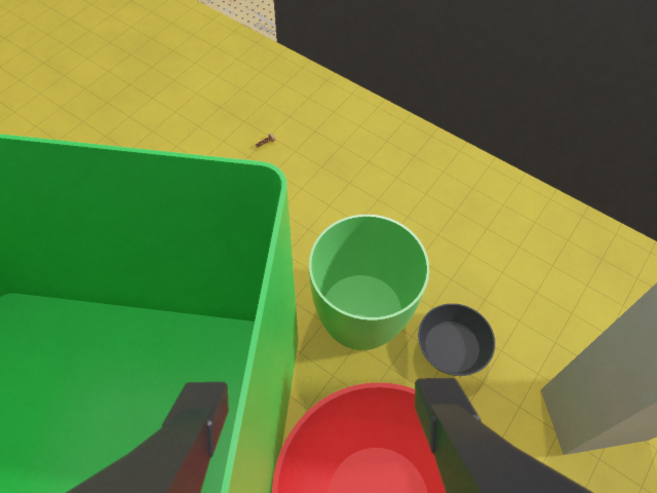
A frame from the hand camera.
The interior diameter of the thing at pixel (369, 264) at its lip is 71mm.
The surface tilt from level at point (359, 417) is 47 deg.
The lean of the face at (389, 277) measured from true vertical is 13 deg.
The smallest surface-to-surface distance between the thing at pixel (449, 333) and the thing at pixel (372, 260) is 9mm.
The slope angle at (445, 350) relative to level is 0 deg.
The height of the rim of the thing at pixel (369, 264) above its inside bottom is 68mm.
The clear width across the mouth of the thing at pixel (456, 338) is 50mm.
